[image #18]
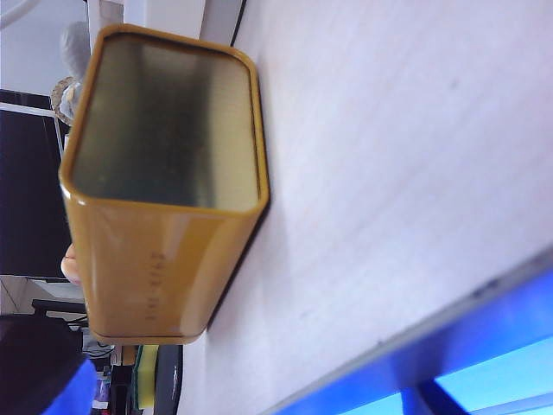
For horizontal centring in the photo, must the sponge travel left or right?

Right

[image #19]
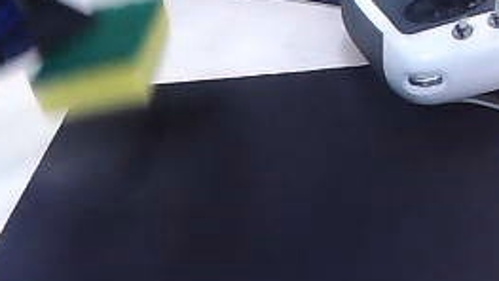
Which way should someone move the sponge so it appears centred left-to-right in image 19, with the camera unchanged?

Right

